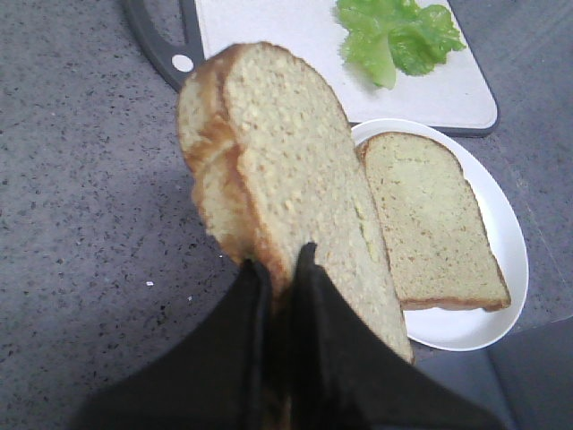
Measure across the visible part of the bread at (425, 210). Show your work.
Real size ≈ 14.2 cm
Endpoints: (399, 132), (458, 308)
Size in the image = √((458 − 399)² + (308 − 132)²) = 186 px
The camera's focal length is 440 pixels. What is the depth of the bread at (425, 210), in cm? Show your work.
Distance from the camera = focal length × real size ÷ size in the image = 440 × 14.2 ÷ 186 = 33.6 cm
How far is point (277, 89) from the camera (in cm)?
14.3
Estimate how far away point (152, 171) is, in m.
0.286
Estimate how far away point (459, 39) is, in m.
0.449
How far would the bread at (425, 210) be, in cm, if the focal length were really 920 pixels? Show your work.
Distance from the camera = focal length × real size ÷ size in the image = 920 × 14.2 ÷ 186 = 70.2 cm
